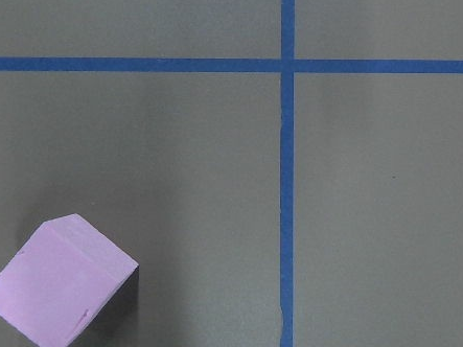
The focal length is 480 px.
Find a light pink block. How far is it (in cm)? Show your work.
Pixel: (63, 276)
Opposite edges: (18, 328), (100, 232)
Span in the image = √((100 - 18)² + (328 - 232)²) = 126 px
True span ≈ 8.0 cm
Distance = focal length × true span / span in the image = 480 × 8.0 / 126 = 30.5 cm
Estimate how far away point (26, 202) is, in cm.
35.4
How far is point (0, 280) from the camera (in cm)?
29.3
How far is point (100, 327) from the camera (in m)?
0.358
